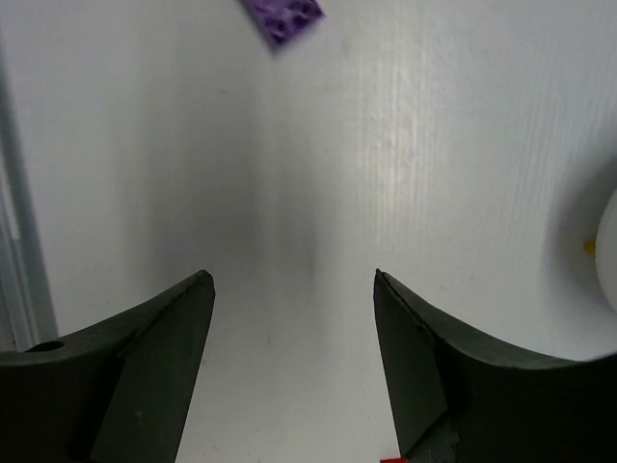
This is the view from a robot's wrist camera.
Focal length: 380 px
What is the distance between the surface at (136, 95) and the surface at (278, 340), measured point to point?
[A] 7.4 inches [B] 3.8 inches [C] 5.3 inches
A

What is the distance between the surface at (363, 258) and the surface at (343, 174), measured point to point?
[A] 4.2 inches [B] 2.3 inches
B

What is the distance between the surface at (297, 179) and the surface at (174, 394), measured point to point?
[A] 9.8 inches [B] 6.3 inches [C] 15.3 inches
B

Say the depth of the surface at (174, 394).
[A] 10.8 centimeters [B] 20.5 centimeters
A

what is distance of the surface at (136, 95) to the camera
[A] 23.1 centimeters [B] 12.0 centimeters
A

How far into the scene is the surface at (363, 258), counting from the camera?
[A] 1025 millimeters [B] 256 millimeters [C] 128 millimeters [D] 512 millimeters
B

